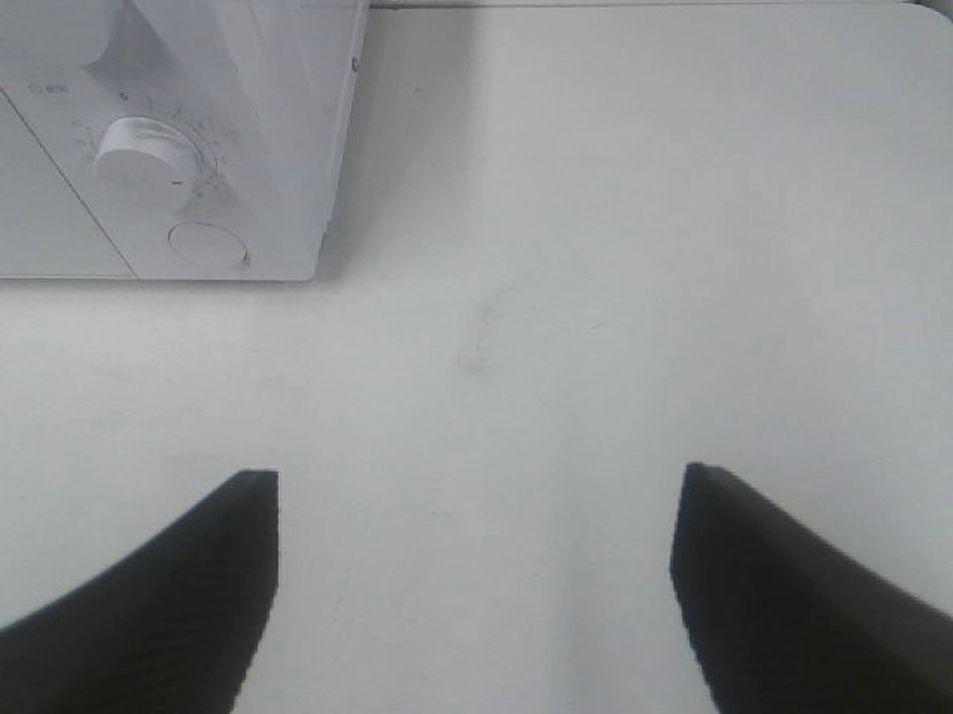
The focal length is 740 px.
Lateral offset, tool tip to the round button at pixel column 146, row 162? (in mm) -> 124 millimetres to the left.
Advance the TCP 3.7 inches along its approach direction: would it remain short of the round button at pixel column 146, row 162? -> Yes.
